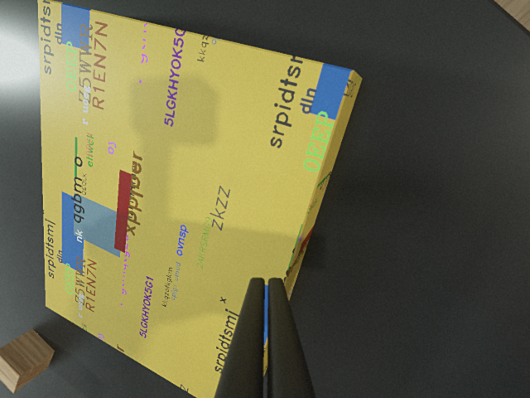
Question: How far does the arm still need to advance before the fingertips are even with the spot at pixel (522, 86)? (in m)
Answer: 0.045 metres.

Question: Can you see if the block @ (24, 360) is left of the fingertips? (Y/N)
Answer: Y.

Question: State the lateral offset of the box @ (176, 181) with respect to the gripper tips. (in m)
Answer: 0.045 metres to the left.

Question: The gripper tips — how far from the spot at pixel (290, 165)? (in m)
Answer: 0.055 metres.

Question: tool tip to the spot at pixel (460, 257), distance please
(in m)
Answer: 0.104 metres.

